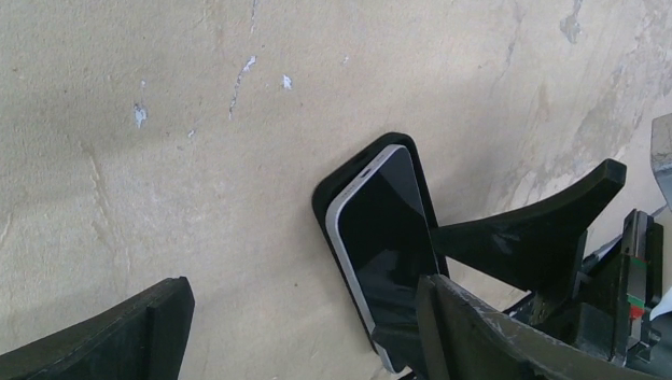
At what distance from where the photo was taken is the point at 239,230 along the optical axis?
0.750 feet

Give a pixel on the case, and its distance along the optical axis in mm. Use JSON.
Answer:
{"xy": [326, 194], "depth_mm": 251}

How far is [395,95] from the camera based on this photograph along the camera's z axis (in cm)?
27.2

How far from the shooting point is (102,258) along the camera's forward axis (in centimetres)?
19.1

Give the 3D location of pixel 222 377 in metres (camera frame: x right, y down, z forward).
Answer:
(-0.061, 0.101, 0.245)

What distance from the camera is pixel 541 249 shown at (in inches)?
10.82

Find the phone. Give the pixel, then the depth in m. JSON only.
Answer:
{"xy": [387, 235], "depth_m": 0.280}

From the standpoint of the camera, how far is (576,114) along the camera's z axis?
1.368 ft

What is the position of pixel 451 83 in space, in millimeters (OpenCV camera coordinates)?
(74, -68, 299)

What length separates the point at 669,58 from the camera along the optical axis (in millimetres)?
520

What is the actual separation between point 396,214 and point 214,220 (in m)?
0.113

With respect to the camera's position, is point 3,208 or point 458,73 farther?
point 458,73

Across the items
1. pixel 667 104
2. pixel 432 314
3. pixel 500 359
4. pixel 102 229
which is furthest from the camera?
pixel 667 104

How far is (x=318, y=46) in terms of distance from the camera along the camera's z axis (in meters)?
0.231

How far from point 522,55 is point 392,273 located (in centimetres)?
18.9

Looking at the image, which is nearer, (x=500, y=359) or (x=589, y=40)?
(x=500, y=359)

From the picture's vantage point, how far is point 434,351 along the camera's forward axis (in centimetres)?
13.1

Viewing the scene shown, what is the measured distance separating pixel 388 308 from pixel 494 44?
0.191 meters

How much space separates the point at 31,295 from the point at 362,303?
17.4 cm
